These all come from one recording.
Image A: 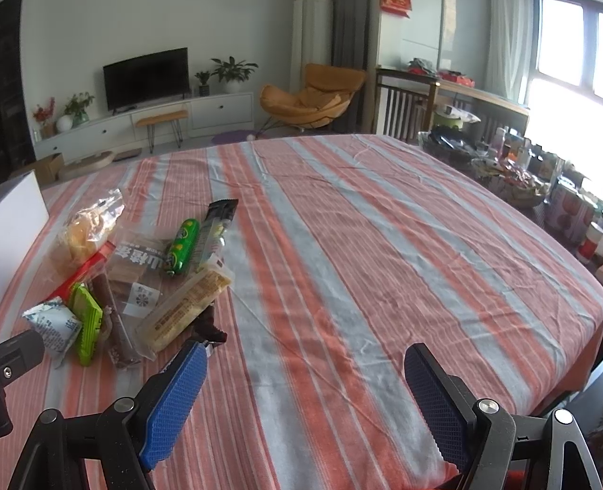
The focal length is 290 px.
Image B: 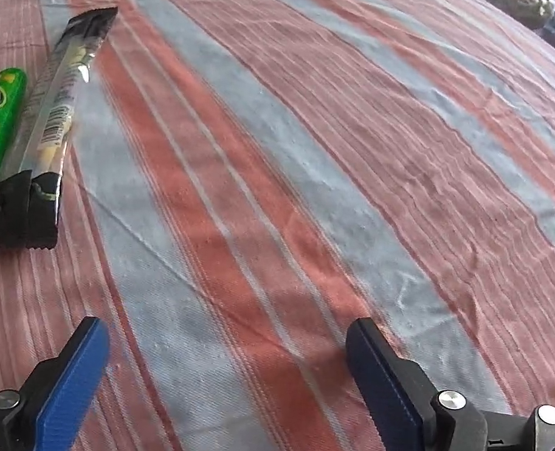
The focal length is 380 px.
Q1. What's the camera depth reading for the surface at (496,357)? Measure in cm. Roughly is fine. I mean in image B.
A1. 12 centimetres, roughly.

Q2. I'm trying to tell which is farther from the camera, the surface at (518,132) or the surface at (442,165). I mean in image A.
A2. The surface at (518,132), by depth.

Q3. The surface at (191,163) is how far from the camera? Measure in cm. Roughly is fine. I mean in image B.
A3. Around 16 centimetres.

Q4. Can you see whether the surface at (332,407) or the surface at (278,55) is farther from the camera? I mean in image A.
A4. I think the surface at (278,55).

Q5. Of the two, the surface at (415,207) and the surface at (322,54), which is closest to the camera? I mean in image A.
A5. Looks like the surface at (415,207).

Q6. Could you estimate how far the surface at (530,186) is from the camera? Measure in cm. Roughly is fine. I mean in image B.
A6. I'd estimate 18 centimetres.

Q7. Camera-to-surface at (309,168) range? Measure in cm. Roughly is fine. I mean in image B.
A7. Close to 16 centimetres.

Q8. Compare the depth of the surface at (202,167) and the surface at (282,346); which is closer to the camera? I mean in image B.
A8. The surface at (282,346) is closer.

